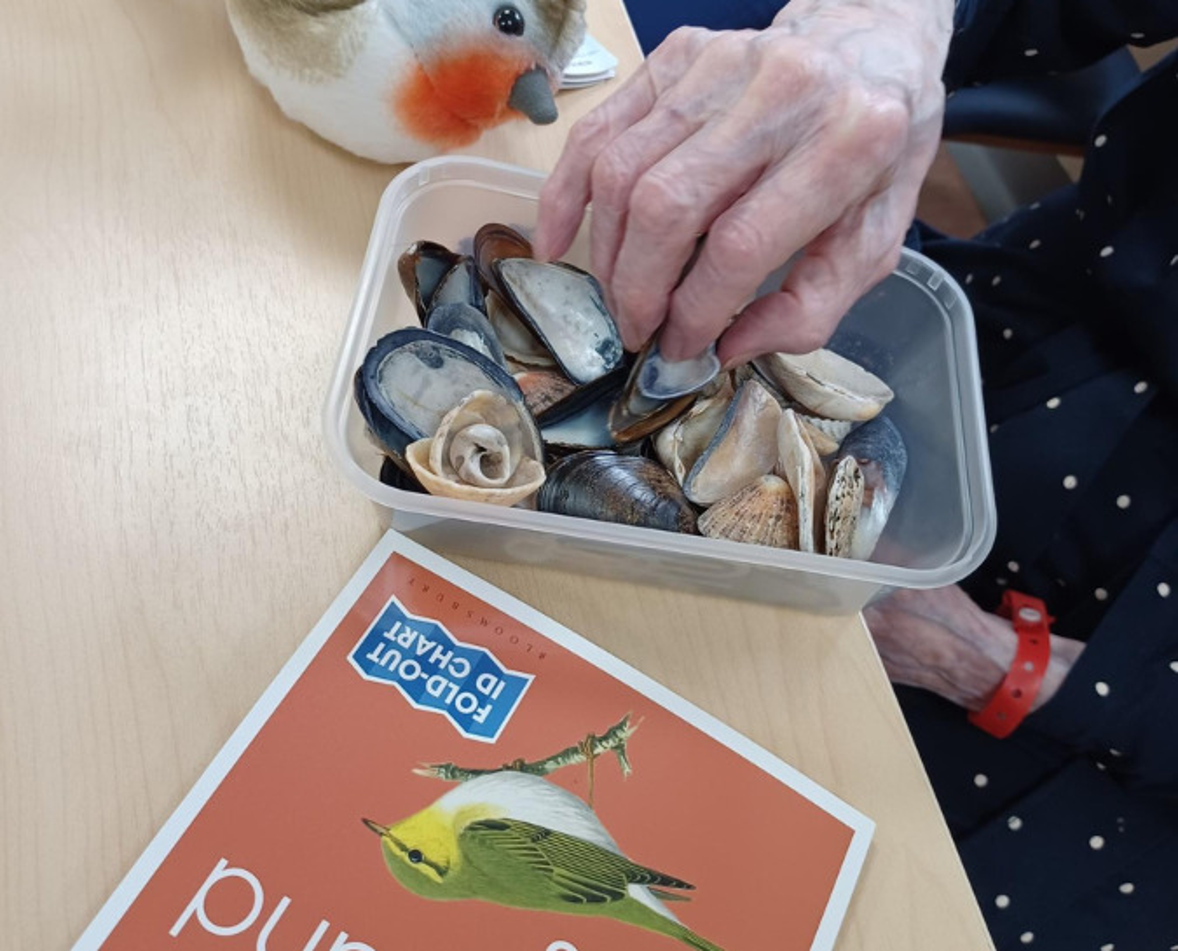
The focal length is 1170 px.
Prompt: Which one is deeper in the image, the red wristband or the mussel shell at column 421, row 384? Tell me briefly.
Response: That would be the red wristband.

Prompt: open gripper how much for the mussel shell at column 421, row 384, in cm? No need to be exact. Tell me briefly.
Response: I'd estimate 3 cm.

